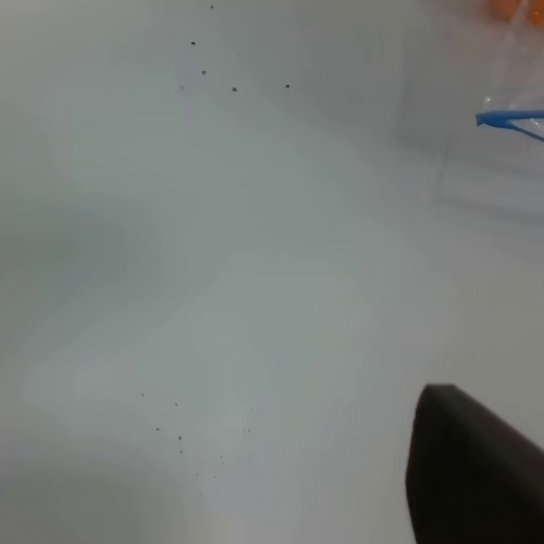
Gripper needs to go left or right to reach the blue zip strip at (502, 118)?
right
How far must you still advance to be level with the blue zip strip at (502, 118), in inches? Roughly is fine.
14
